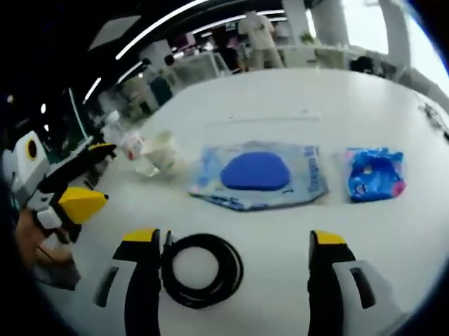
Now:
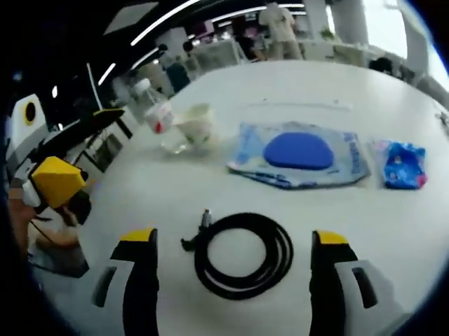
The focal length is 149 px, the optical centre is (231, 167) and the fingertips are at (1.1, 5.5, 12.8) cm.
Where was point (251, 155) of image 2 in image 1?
[211, 178]
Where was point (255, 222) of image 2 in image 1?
[209, 242]
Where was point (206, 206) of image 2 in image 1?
[169, 227]
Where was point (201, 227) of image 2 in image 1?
[165, 246]
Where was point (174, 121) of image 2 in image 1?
[142, 150]
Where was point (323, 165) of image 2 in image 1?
[278, 185]
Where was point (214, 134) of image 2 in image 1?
[178, 159]
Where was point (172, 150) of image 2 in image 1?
[146, 174]
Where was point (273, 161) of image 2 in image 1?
[229, 184]
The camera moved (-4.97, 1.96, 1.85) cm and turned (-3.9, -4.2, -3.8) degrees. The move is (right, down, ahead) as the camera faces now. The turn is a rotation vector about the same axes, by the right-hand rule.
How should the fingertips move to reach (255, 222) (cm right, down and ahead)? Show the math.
Match in image 1: (209, 242)
Lens distortion: too large to triangulate
Estimated depth ≈ 16.5 cm
Right of the camera ≈ 2.8 cm
Down from the camera ≈ 6.5 cm
From the fingertips = (right, down, depth) − fingertips = (2.8, 6.5, 16.5) − (1.1, 5.5, 12.8) = (1.7, 1.0, 3.7) cm
Between the fingers? no
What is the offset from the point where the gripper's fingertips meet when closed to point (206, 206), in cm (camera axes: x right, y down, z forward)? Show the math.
Match in image 1: (169, 227)
Lens distortion: too large to triangulate
Estimated depth ≈ 20.8 cm
Right of the camera ≈ -3.5 cm
Down from the camera ≈ 5.7 cm
From the fingertips = (right, down, depth) − fingertips = (-3.5, 5.7, 20.8) − (1.1, 5.5, 12.8) = (-4.6, 0.2, 8.0) cm
Between the fingers? no
